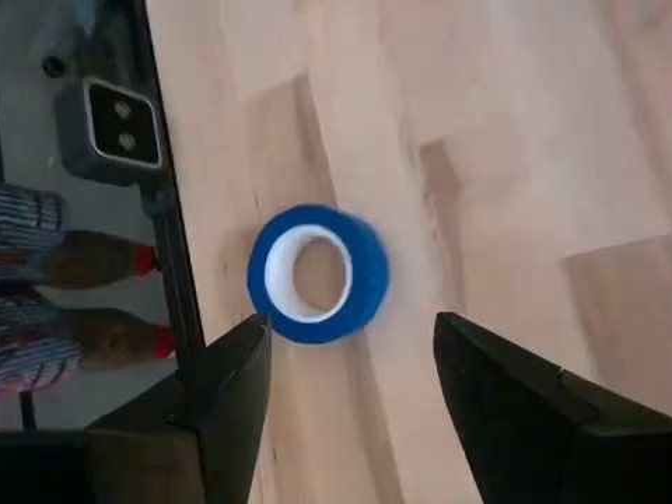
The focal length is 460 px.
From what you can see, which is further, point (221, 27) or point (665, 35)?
point (221, 27)

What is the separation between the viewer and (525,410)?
7.0cm

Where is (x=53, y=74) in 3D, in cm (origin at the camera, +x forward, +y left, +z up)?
(125.2, 80.9, 50.7)

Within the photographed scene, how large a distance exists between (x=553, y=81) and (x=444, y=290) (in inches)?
3.85

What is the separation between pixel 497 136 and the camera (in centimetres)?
19.8

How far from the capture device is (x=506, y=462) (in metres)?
0.08

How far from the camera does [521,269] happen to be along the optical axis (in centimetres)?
19.3

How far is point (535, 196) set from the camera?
0.628 feet

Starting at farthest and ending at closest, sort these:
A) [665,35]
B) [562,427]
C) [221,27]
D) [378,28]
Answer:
[221,27] → [378,28] → [665,35] → [562,427]

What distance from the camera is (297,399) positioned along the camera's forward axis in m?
0.23

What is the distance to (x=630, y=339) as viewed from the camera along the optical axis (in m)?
0.18

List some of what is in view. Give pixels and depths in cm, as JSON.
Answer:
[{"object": "blue tape roll", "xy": [318, 275], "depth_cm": 22.9}]

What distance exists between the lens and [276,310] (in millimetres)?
208

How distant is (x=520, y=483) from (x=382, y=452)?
0.499ft

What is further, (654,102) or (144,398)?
(654,102)

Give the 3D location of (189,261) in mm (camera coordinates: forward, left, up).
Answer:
(262, 86, -5)

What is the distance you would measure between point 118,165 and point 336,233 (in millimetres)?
125

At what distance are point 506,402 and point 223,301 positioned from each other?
0.650ft
